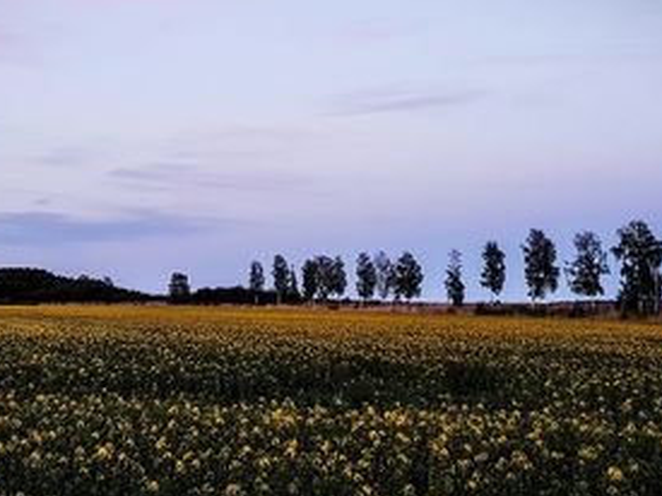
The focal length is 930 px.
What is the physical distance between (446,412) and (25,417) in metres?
7.50

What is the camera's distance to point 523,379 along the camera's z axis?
881 inches

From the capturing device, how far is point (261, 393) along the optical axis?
69.3 ft

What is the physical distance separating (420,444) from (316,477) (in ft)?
9.63

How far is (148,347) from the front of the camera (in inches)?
1137

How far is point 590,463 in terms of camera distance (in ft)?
41.8

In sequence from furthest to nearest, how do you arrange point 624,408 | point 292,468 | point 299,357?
point 299,357, point 624,408, point 292,468

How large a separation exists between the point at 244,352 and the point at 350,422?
481 inches

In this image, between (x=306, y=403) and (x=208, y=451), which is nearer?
(x=208, y=451)

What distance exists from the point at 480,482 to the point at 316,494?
2088 mm

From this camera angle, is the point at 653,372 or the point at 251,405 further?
the point at 653,372

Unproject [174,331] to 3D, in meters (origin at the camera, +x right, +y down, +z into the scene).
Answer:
(-6.56, 3.49, 38.47)

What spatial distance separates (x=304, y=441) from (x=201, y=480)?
113 inches

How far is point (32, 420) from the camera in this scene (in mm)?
15124

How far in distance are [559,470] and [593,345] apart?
22.7 meters

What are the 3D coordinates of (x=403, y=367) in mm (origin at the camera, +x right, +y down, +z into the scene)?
(1950, 3273, 25764)

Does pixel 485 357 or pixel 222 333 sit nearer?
pixel 485 357

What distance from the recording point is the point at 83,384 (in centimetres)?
2088

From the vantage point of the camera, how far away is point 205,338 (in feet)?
110

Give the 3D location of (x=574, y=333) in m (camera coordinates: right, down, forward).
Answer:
(11.10, 3.92, 43.65)

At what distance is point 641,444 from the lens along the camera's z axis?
46.9 ft

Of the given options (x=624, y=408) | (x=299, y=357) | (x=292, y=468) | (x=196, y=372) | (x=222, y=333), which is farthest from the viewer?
(x=222, y=333)

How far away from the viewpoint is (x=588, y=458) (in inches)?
507
